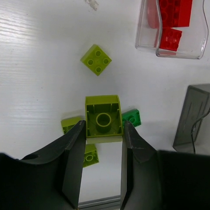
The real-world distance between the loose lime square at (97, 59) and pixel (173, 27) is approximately 0.12 meters.
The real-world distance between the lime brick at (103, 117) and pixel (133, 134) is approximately 0.05 meters.
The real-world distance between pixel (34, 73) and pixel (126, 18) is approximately 0.16 meters.
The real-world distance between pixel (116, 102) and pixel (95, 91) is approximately 0.13 meters.
